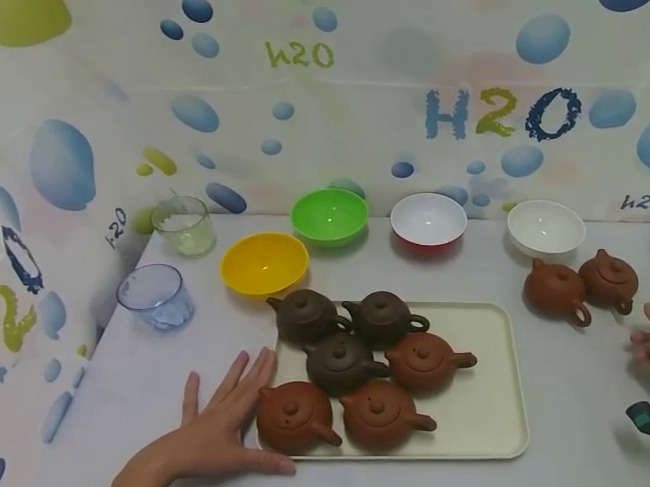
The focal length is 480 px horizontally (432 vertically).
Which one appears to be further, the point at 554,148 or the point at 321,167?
the point at 321,167

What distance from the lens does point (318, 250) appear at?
713 mm

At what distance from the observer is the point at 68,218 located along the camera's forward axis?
664mm

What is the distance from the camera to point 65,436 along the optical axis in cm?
59.2

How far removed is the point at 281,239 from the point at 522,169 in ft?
1.180

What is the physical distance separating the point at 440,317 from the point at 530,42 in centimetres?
38.8

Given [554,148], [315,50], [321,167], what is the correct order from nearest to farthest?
[315,50], [554,148], [321,167]

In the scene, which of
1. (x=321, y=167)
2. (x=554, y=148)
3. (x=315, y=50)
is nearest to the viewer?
(x=315, y=50)

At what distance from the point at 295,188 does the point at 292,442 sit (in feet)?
1.295

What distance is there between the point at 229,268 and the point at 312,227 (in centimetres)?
13.4

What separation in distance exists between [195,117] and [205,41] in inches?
5.21

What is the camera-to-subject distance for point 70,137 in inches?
26.50

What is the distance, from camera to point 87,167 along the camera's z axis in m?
0.700

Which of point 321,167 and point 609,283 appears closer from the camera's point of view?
point 609,283

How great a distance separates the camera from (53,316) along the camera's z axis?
1.904 ft

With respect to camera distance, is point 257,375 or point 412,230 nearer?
point 257,375

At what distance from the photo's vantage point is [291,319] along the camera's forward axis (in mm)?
591

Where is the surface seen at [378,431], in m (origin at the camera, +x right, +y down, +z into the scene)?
(0.056, 0.220, 0.507)

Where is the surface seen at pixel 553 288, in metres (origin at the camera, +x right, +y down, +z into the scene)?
(0.295, 0.066, 0.584)

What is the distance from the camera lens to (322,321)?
581 mm

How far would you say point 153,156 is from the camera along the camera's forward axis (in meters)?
0.742

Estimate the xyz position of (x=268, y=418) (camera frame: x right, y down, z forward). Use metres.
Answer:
(-0.056, 0.201, 0.520)

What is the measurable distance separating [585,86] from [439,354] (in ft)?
1.308
